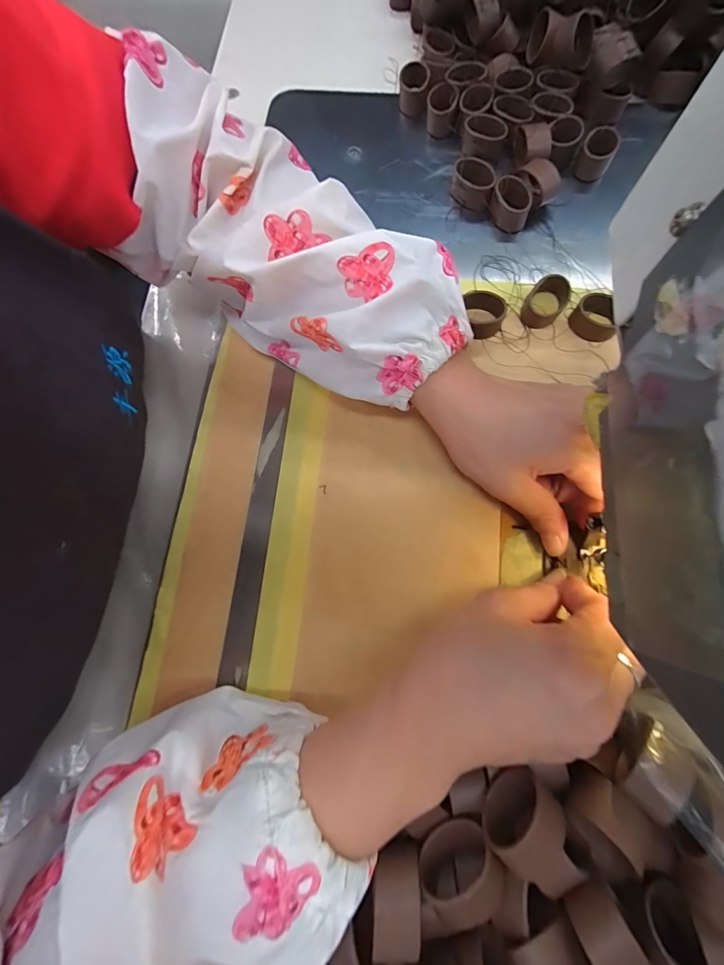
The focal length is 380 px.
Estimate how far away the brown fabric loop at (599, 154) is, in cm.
27.9
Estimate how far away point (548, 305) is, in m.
0.242
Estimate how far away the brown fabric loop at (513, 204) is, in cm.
26.8
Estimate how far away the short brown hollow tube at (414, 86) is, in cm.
30.3
